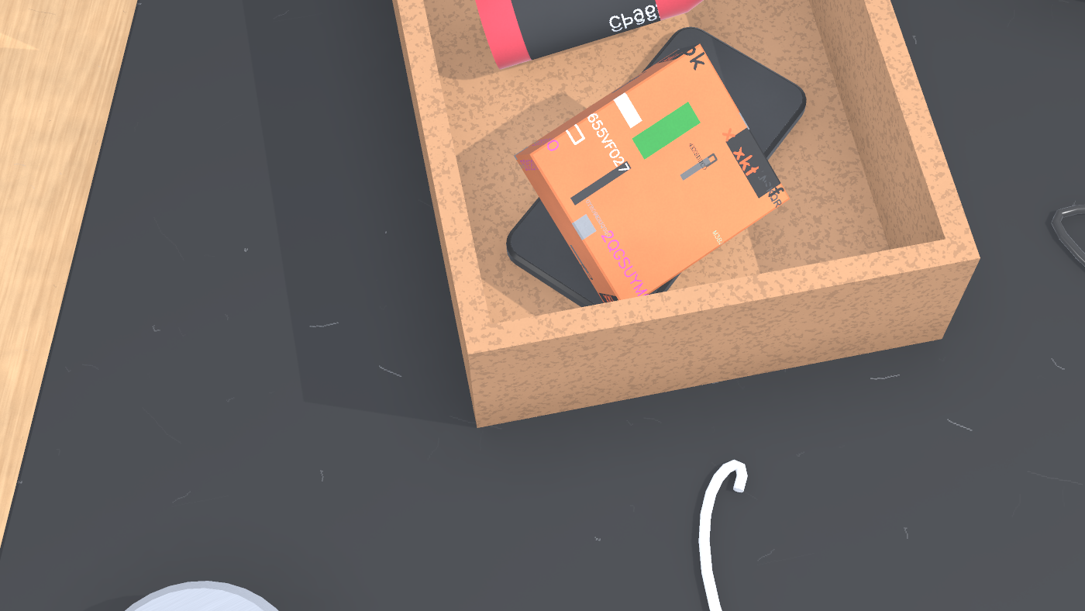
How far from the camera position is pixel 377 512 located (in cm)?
70.3

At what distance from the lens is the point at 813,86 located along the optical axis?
784 mm

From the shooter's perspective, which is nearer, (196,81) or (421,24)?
(421,24)

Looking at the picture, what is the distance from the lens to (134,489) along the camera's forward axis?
2.323ft

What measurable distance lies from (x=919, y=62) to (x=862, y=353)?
0.150 meters

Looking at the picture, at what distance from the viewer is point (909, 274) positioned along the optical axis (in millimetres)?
665

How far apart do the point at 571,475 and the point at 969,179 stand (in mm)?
224

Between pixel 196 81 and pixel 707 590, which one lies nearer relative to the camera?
pixel 707 590

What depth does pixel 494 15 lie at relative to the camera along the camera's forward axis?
2.470 ft

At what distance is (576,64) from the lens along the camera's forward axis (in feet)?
2.594

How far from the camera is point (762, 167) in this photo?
0.712m

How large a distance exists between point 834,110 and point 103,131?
1.137 metres

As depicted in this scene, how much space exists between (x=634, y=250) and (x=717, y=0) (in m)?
0.165

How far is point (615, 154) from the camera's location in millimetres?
696

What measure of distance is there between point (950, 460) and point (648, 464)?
0.124m

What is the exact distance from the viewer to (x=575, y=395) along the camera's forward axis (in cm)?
70.7

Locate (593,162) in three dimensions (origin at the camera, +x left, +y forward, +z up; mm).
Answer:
(-20, 694, 57)

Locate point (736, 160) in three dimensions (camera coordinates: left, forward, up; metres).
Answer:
(-0.079, 0.709, 0.059)

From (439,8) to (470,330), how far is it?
212mm

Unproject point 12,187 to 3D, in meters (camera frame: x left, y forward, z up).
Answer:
(0.528, 1.728, 0.118)
